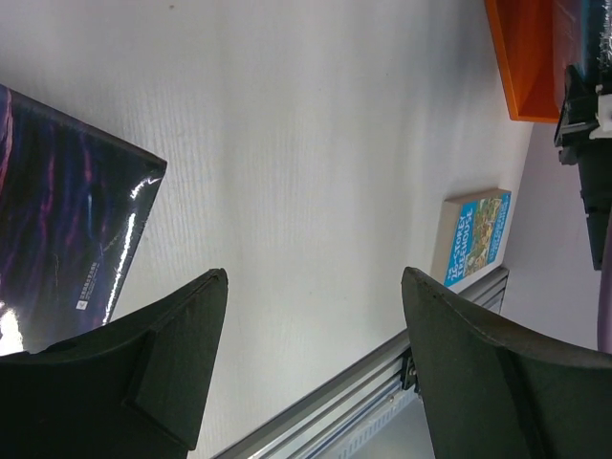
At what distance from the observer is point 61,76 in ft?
0.60

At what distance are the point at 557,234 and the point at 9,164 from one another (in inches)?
33.24

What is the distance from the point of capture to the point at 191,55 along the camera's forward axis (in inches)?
8.81

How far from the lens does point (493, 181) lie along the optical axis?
623 mm

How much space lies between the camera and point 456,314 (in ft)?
0.31

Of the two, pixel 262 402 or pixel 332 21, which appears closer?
pixel 332 21

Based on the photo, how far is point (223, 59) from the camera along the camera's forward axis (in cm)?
23.8

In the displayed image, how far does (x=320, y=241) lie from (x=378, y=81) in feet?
0.52

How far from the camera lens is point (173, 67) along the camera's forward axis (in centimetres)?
21.8

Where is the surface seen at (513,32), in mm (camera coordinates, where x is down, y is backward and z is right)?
(-264, -492, 269)

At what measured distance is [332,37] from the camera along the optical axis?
29.6 cm

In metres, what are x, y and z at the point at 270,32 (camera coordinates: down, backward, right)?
(-0.136, -0.257, -0.028)

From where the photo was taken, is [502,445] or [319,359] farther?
[319,359]

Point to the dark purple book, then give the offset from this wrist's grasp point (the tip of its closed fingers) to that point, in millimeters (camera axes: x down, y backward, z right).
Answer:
[68,220], offset (-24, -23, -114)

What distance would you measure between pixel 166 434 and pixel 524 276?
86.8 cm

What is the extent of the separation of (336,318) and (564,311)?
0.61m

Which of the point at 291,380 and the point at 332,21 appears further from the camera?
the point at 291,380

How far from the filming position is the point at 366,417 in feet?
1.72
